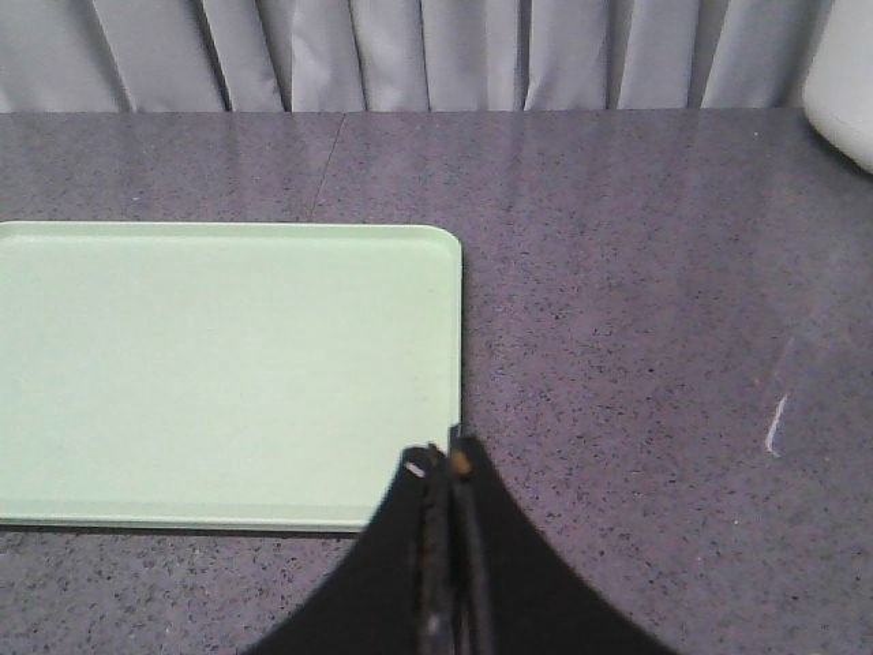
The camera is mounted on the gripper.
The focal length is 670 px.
Give me the side offset to the rectangular light green tray at 205,374, measured from the fingertips. I need it in cm. Return JSON. Positive means right.
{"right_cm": -13.9}
